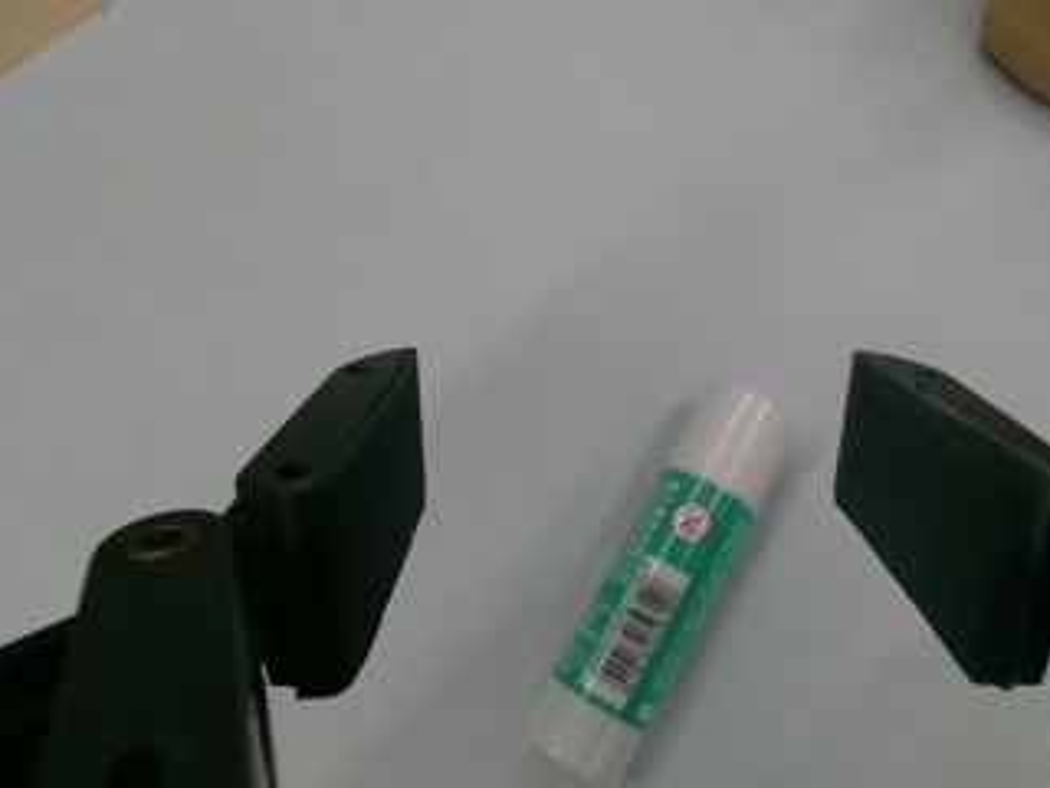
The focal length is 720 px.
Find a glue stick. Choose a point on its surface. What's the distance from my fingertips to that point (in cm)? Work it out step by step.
Where the fingertips would meet: at (648, 441), depth ~ 11.4 cm
Glue stick: at (638, 625), depth ~ 16.2 cm
Forward = object depth - fingertip depth = 16.2 - 11.4 = 4.8 cm
Right of the fingertips ~ 0.2 cm
Down from the fingertips ~ 4.5 cm
Straight-line distance = sqrt(forward**2 + right**2 + down**2) = sqrt(4.8**2 + 0.2**2 + 4.5**2) = 6.6 cm
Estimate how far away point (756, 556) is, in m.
0.188
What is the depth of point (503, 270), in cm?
22.5
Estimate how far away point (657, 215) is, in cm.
22.6
